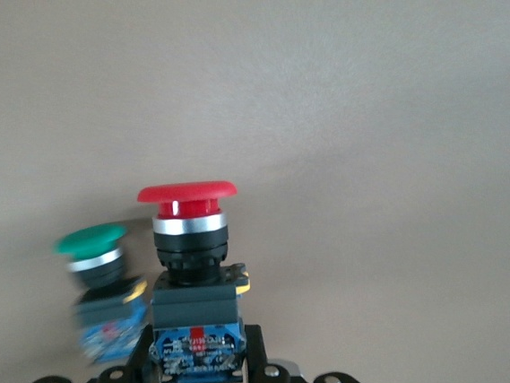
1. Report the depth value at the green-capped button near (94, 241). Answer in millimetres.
200
